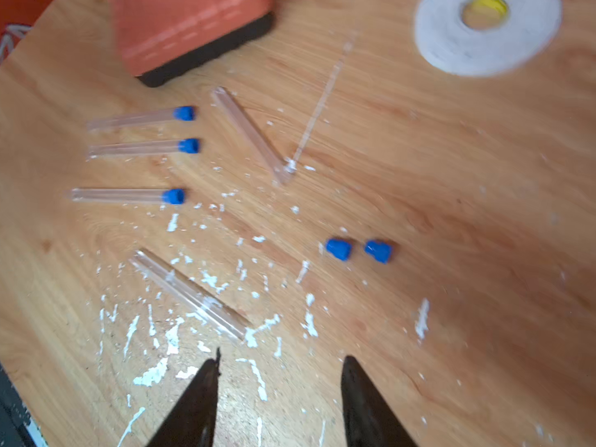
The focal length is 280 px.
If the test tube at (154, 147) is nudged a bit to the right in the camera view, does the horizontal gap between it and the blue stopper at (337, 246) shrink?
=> yes
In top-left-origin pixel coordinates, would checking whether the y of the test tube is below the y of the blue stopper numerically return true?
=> yes
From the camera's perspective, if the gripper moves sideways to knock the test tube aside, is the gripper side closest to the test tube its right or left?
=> left
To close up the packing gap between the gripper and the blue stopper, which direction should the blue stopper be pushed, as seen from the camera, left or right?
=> left
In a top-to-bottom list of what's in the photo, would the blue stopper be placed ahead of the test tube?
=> no
